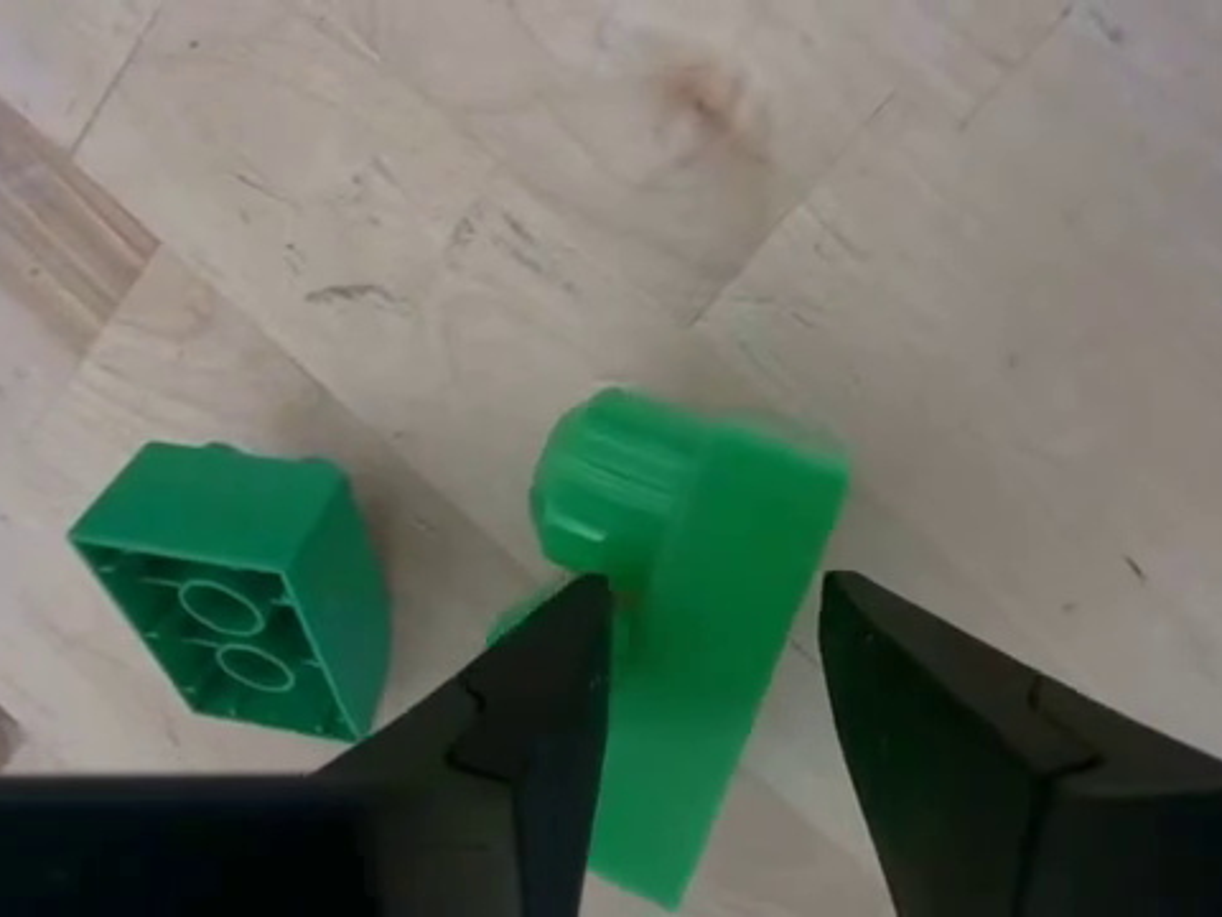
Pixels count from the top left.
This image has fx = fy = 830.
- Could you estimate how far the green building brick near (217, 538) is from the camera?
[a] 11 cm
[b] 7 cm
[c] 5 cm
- [a]
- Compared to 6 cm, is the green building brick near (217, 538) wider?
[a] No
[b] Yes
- [a]
